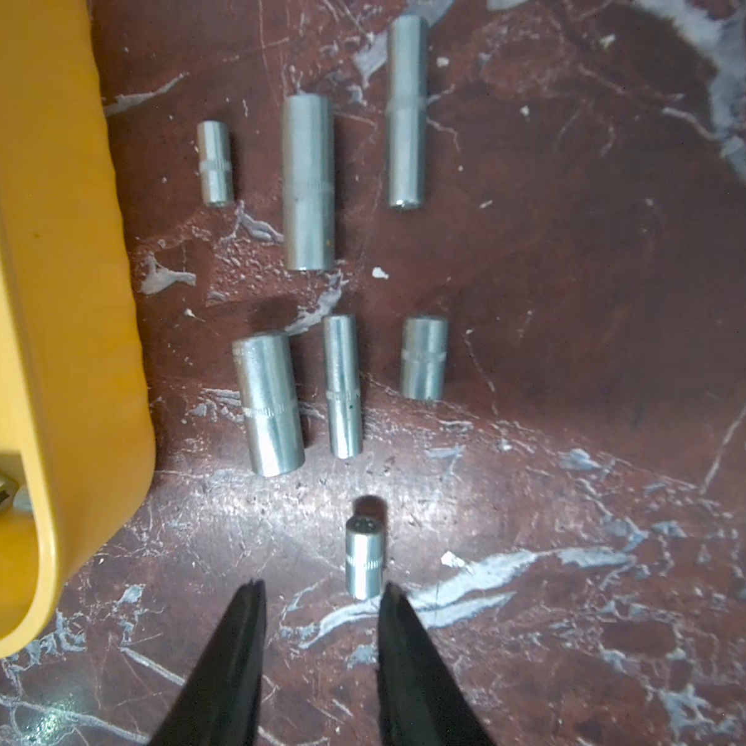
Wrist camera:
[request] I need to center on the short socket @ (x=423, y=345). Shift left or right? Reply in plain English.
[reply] With the gripper as reference, the short socket @ (x=423, y=345) sits to the right.
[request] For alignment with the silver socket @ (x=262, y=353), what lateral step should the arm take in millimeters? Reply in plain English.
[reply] Seen from the wrist camera, the silver socket @ (x=262, y=353) is offset from the fingertips by 20 millimetres left.
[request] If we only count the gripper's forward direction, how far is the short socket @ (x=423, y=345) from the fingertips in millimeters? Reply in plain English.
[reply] Depth-wise, along the approach, the short socket @ (x=423, y=345) lies in front of the fingers by 59 millimetres.
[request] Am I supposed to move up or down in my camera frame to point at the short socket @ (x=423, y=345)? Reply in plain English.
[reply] In the wrist camera frame, the gripper points at the short socket @ (x=423, y=345) by going up.
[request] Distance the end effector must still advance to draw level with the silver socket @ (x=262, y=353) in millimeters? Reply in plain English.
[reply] In the pointing direction, the distance still to close between the jaws and the silver socket @ (x=262, y=353) is 66 millimetres.
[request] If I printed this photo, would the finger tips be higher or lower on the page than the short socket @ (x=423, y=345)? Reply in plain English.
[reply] In the photo, the finger tips appear lower than the short socket @ (x=423, y=345).
